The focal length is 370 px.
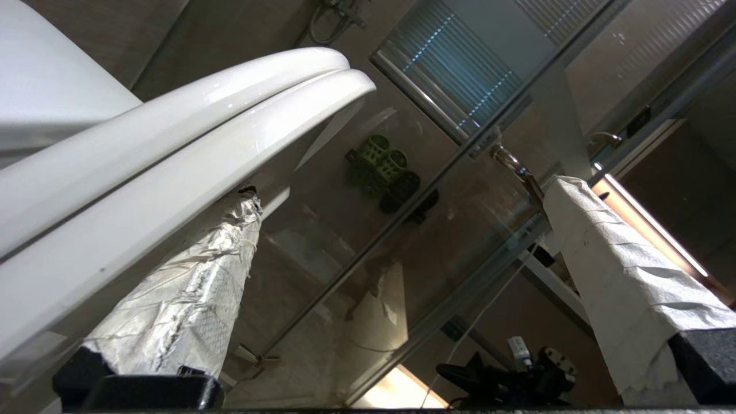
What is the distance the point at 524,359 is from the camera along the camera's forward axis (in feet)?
1.895

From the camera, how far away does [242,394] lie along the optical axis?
84.0 centimetres

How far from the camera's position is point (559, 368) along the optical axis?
0.577 meters

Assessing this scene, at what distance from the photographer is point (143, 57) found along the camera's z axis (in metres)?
0.670

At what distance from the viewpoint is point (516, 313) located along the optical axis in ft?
4.309

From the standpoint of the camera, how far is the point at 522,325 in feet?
4.334

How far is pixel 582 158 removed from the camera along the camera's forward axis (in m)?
0.904

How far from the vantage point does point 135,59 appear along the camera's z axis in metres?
0.664

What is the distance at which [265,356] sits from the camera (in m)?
0.776
